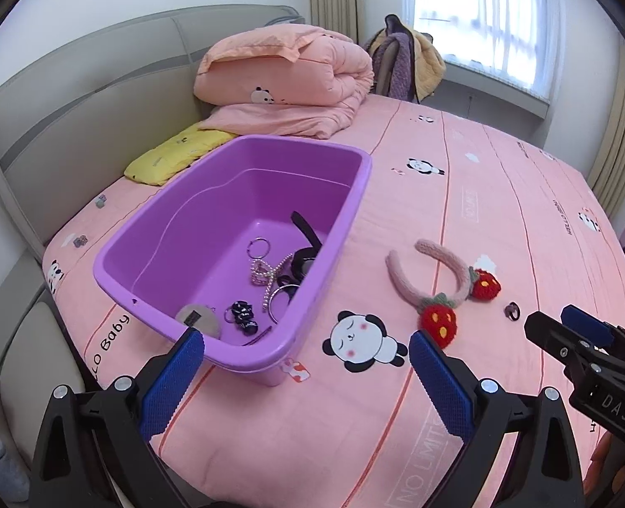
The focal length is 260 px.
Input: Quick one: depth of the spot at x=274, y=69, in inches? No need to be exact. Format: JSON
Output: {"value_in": 28}
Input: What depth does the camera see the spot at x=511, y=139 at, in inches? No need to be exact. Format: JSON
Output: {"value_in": 39}
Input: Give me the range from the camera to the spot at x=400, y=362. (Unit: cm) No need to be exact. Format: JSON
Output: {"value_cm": 33}
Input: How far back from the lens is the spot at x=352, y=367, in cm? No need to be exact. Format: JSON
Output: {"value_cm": 33}
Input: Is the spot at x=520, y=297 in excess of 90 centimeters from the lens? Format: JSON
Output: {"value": false}
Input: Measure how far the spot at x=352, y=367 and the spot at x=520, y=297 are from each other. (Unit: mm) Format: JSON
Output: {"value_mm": 373}
